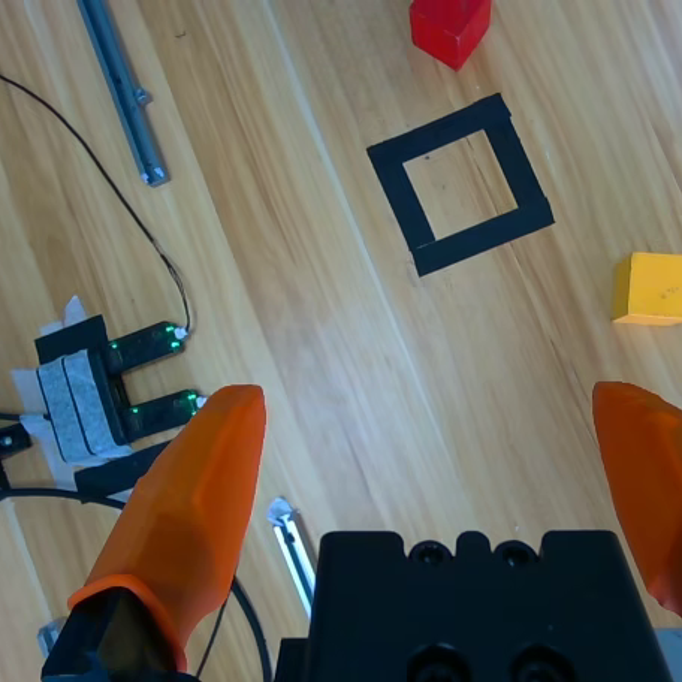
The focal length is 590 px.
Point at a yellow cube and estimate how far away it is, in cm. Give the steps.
Pixel: (654, 289)
Endpoints: (653, 253), (653, 325)
Size in the image = 325 - 253 = 72 px
Actual size ≈ 4.5 cm
Depth = focal length · actual size / size in the image = 590 · 4.5 / 72 = 36.9 cm
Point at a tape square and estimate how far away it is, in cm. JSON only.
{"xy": [483, 247], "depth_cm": 41.2}
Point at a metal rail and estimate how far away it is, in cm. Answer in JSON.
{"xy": [123, 90], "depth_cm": 42.1}
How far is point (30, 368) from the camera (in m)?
0.434
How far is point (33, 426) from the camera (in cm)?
42.6
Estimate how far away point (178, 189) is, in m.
0.431
